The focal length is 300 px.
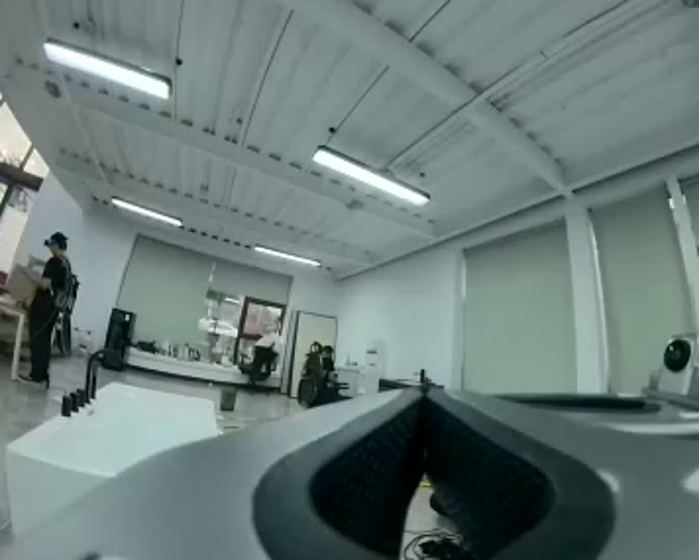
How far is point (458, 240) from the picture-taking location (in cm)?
370.6

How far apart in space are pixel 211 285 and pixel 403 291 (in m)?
3.952

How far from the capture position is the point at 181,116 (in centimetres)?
257.3

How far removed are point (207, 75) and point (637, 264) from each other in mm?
3885

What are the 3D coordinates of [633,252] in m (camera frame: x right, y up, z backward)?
(2.378, 0.191, -1.781)

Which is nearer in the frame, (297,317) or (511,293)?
(511,293)

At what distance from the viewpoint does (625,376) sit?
1.705 m

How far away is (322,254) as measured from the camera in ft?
17.299

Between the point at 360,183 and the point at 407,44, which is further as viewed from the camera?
the point at 360,183

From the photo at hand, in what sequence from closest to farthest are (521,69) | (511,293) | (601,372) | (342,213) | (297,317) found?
(521,69), (601,372), (511,293), (342,213), (297,317)

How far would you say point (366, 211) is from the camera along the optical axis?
11.305 ft

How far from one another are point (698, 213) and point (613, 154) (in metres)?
0.888

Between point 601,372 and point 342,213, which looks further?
point 342,213

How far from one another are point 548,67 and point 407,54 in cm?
93.5

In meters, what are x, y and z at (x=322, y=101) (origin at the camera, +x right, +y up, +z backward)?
(-0.261, 1.382, -2.127)

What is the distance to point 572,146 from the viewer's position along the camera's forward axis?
6.155 ft

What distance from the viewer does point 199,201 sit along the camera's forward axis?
4.449 meters

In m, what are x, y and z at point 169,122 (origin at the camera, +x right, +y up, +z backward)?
(-1.819, 1.454, -2.591)

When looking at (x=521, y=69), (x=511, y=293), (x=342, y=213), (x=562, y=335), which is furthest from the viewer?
(x=342, y=213)

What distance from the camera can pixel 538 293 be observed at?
262.0cm

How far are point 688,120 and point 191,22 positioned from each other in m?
3.756

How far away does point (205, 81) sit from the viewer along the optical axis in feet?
6.899

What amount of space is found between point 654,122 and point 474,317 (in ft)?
9.009
